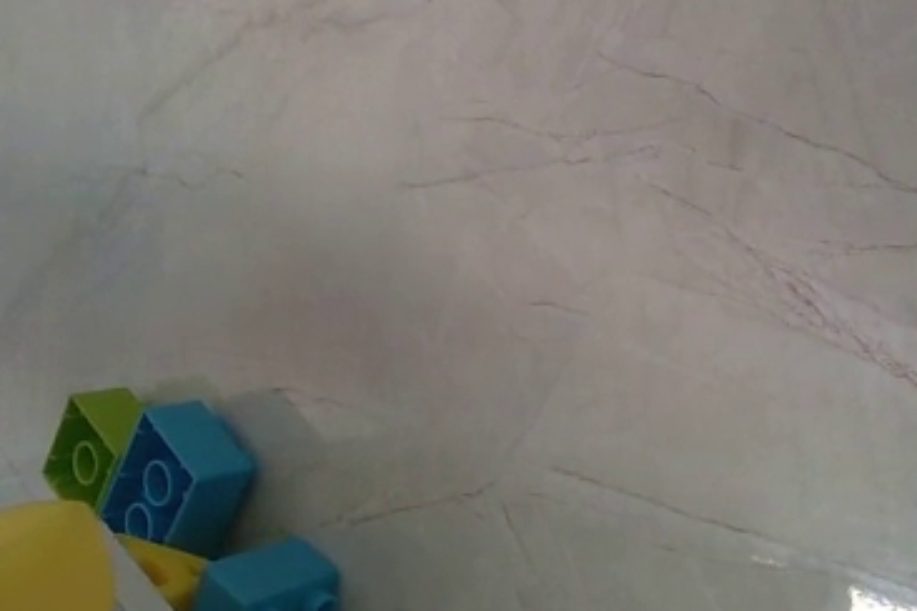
1. From the tips of the fingers, how far forward along the approach axis is the lime green lego at <93, 439>, in millimetres? Number only.
167
2. Left or right: where is the lime green lego at <93, 439> relative to the jaws?
left
